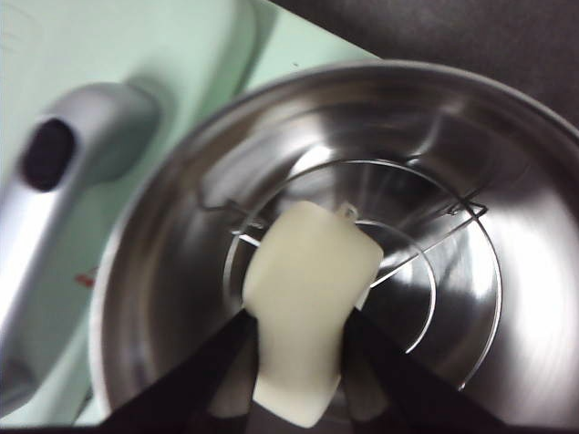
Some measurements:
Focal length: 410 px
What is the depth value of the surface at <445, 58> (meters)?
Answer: 0.231 m
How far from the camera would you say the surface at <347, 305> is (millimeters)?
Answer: 110 mm
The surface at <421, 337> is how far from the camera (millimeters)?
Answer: 215 mm
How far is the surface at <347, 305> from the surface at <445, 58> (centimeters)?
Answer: 18.1 cm
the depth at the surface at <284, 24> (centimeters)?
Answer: 16.5 cm
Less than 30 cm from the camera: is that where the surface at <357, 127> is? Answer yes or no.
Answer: Yes
